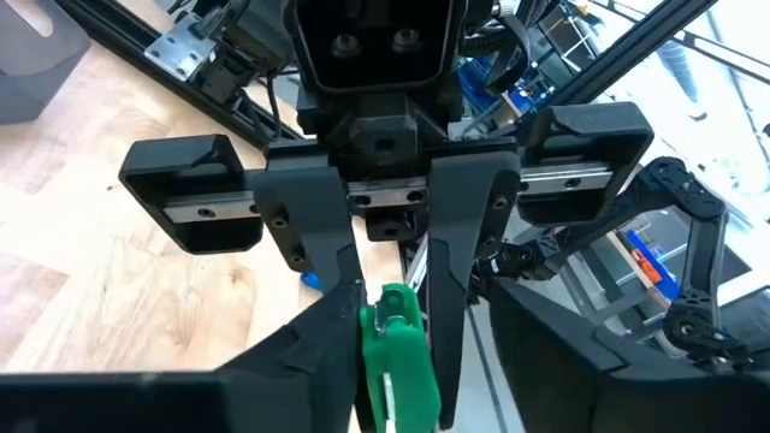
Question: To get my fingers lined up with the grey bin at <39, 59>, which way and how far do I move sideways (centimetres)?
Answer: I'd say 27.5 cm to the left.

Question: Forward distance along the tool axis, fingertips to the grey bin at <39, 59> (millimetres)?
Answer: 218 mm more.

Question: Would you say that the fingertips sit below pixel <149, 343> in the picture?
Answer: No.

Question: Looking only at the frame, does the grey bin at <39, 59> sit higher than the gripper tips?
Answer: Yes.

